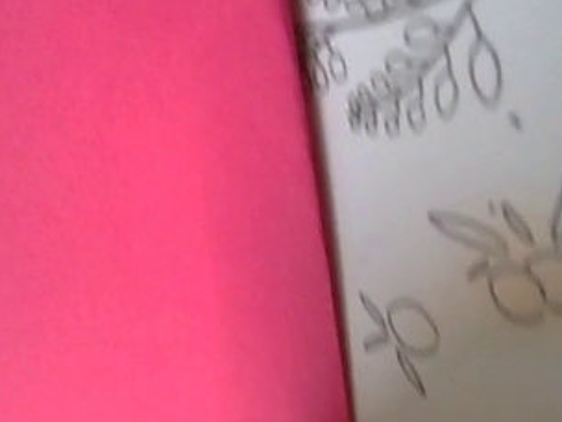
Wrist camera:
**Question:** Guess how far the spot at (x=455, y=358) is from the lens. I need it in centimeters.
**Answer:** 6.6 cm from the camera.

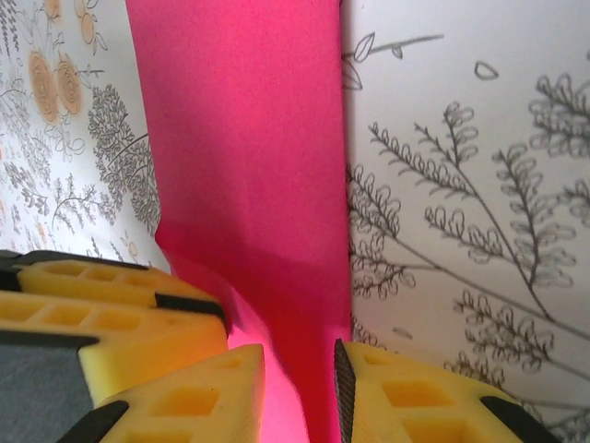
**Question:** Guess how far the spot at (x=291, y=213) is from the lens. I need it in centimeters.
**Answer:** 9.9 cm from the camera.

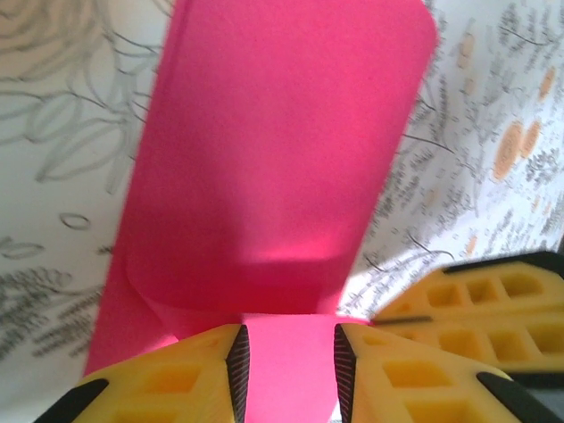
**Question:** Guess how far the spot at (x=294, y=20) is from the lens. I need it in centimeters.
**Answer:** 8.7 cm from the camera.

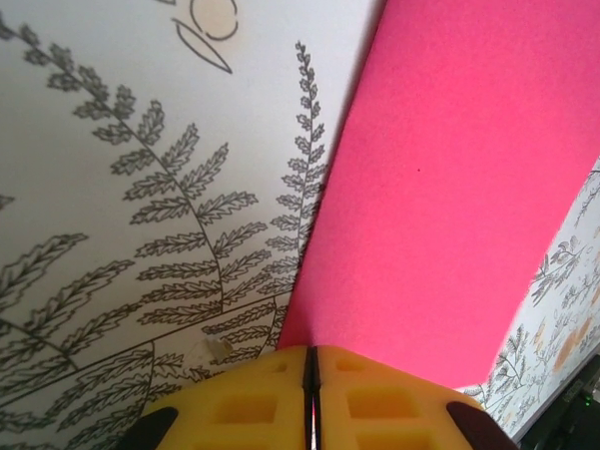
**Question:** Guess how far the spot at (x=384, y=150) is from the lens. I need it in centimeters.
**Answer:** 8.3 cm from the camera.

